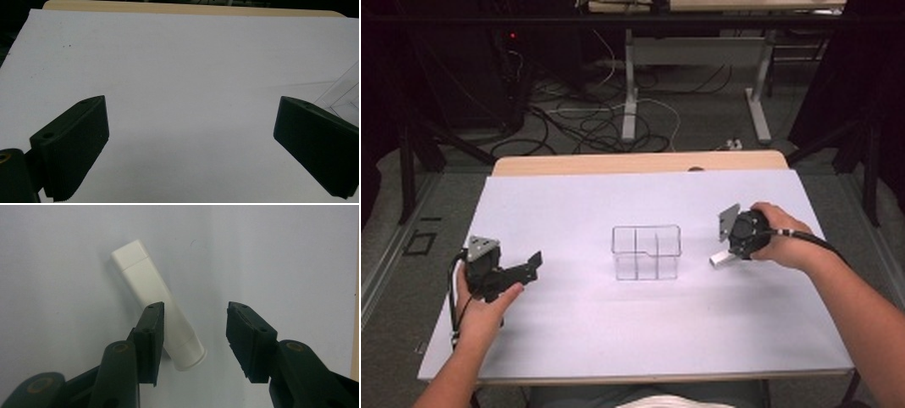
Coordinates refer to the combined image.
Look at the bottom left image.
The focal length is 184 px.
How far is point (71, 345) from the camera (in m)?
0.118
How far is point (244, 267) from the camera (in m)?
0.162
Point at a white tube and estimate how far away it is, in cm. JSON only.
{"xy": [154, 301], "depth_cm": 10.1}
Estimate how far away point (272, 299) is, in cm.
17.8
